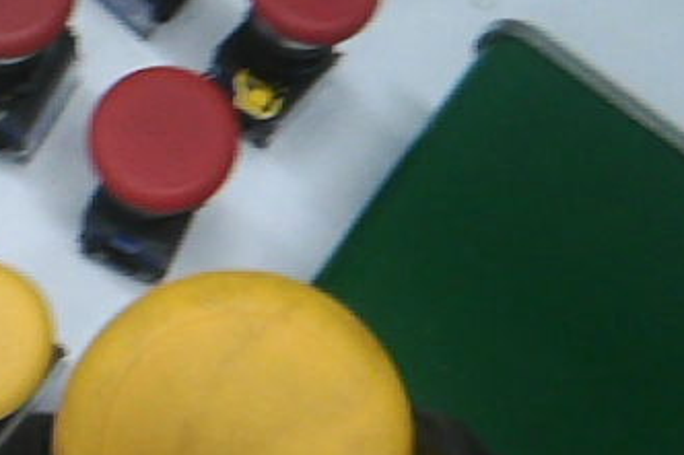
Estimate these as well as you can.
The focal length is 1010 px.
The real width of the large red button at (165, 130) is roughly 4 centimetres.
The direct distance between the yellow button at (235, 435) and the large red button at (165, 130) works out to 15 centimetres.
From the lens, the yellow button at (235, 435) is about 11 centimetres away.
